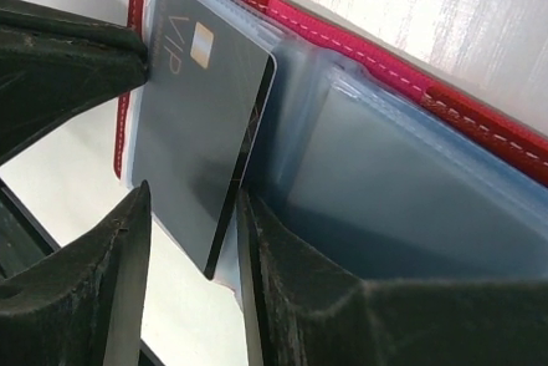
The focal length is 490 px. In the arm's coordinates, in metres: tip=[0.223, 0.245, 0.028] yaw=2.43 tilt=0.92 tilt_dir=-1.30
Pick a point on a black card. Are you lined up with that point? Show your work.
Black card: pixel (198, 121)
Where the gripper would land if lowered vertically: (205, 193)
Gap right in the image ≈ -0.003 m
Gap up in the image ≈ 0.022 m
Image right, in the arm's axes = (cos(yaw), sin(yaw)) = (cos(2.43), sin(2.43)) = (-0.757, 0.653)
Image up, in the arm's axes = (-sin(yaw), cos(yaw)) = (-0.653, -0.757)
Move = gap right × image right + gap up × image up = -0.003 × (-0.757, 0.653) + 0.022 × (-0.653, -0.757) = (-0.012, -0.019) m
Goal = tip + move = (0.223, 0.245) + (-0.012, -0.019) = (0.211, 0.226) m
Length of the move = √((-0.012)² + (-0.019)²) = 0.022 m
Lined up (within 0.02 m)? 0.022 ≥ 0.02, so no
